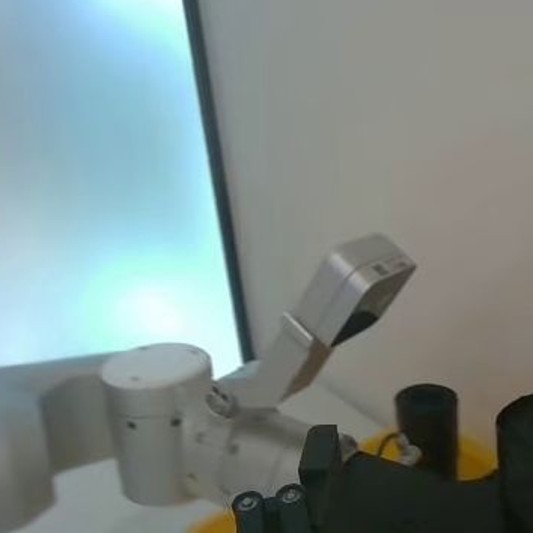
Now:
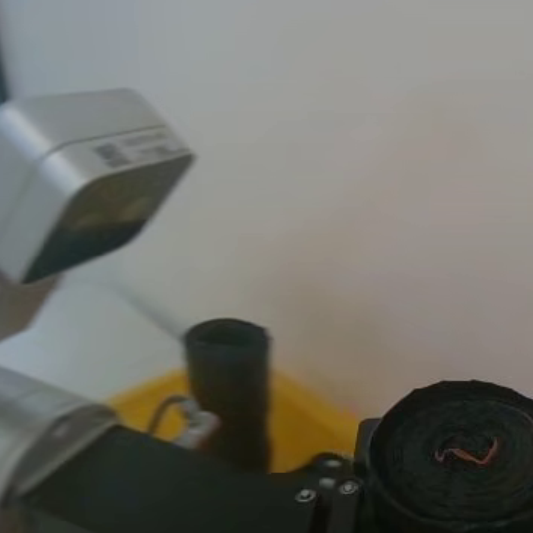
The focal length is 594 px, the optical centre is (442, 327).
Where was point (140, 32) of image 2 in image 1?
[338, 182]
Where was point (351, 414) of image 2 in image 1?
hidden
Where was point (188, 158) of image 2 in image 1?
[413, 268]
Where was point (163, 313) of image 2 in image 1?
[355, 395]
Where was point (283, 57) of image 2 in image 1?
[447, 187]
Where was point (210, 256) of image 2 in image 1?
[393, 343]
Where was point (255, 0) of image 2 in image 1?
[424, 150]
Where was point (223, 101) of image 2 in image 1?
[402, 223]
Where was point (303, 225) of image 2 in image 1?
[469, 309]
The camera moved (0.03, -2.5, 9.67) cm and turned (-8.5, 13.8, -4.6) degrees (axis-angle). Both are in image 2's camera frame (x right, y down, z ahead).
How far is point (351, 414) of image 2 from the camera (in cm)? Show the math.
Match in image 1: hidden, so can't triangulate
Estimated depth: about 45.4 cm
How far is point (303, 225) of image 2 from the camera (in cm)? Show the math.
Match in image 1: (469, 309)
Lens distortion: small
With the camera's turn undone = (469, 309) rotated by (8.5, -13.8, 4.6) degrees = (329, 215)
Parallax in x = 329 - 303 = 26 px
Pixels from centre = 329 - 442 = -113 px
Depth = (focal length * move right - pixels from centre * move ahead) / parallax = (594 * 0.03 - (-113) * 9.67) / 26 = (17.82 - (-1092.71)) / 26 = 1110.53 / 26 = 42.7 cm
